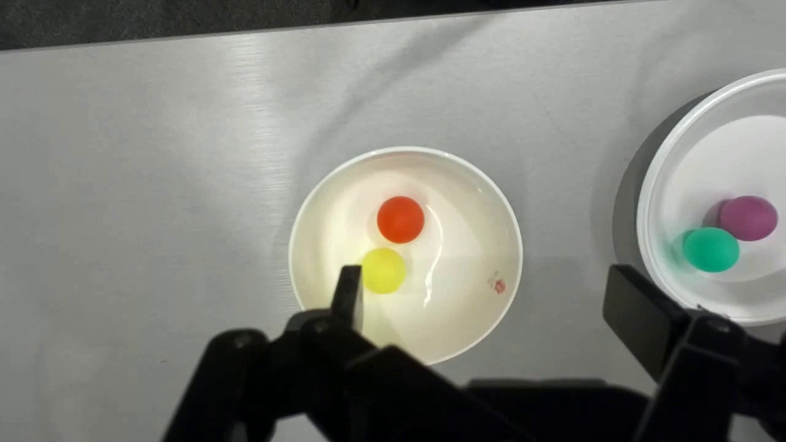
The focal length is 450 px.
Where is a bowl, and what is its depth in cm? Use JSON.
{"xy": [432, 318], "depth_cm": 39.8}
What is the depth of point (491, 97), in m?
0.387
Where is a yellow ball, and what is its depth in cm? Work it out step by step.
Position in the image: (383, 266)
Edges: (382, 248), (385, 293)
Size in pixels = √((385 - 382)² + (293 - 248)²) = 45 px
True size ≈ 3.9 cm
Depth = focal length × true size / size in pixels = 450 × 3.9 / 45 = 39.0 cm
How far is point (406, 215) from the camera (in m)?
0.371
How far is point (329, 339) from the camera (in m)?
0.110
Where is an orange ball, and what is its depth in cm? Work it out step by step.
Position in the image: (400, 215)
Edges: (377, 220), (424, 220)
Size in pixels = 424 - 377 = 47 px
True size ≈ 3.9 cm
Depth = focal length × true size / size in pixels = 450 × 3.9 / 47 = 37.3 cm
